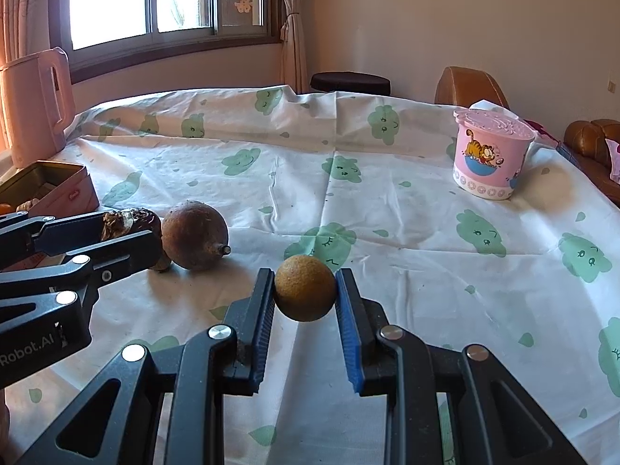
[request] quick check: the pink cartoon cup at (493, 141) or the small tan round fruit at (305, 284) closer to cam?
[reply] the small tan round fruit
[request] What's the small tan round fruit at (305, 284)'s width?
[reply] 2.3 cm
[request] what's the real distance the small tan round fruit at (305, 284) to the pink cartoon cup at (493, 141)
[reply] 26.0 cm
